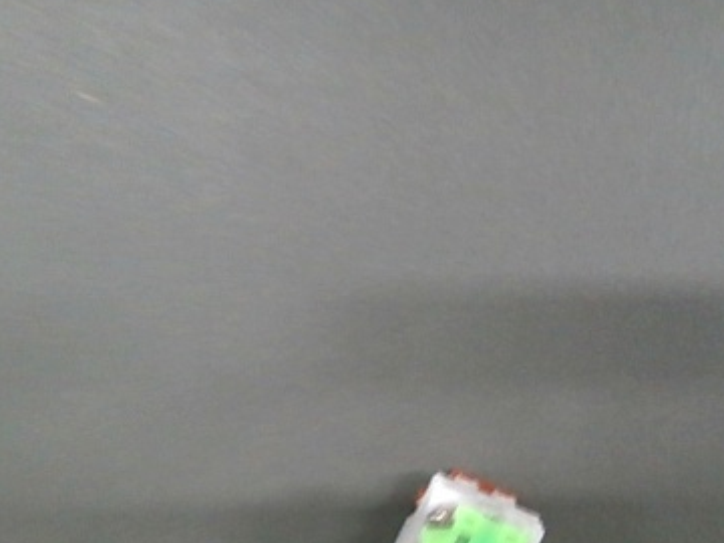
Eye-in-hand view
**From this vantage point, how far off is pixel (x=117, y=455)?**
I'd say 25.3 cm.

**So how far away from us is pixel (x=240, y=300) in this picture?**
About 24.5 cm from the camera.

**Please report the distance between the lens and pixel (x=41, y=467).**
Somewhere near 25.5 cm.

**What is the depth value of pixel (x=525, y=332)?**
It's 24.2 cm away.

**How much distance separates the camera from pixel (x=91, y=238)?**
I'd say 24.5 cm.

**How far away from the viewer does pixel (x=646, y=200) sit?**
23.5 cm from the camera.

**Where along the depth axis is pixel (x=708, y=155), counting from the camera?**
Around 23.3 cm.

